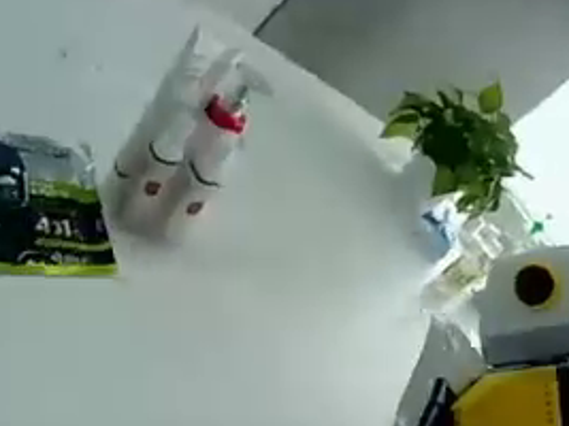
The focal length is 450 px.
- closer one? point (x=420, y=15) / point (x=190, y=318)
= point (x=190, y=318)
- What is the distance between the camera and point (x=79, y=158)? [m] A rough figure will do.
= 0.42
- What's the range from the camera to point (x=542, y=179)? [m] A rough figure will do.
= 2.18
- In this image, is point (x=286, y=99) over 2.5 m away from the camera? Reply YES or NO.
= NO
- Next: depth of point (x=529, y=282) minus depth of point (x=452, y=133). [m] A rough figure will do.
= -0.82
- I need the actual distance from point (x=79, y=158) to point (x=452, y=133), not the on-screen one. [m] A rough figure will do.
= 0.87
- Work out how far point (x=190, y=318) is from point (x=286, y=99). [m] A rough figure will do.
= 0.75
